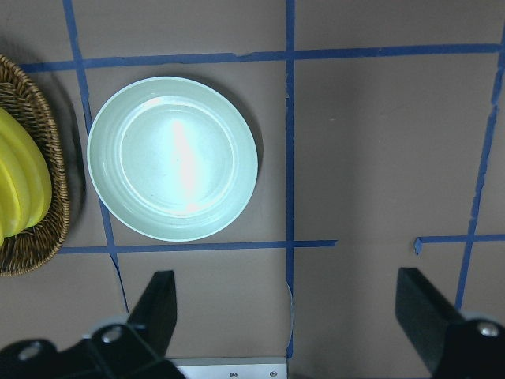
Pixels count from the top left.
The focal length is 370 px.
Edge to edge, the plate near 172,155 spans 19.6 cm.
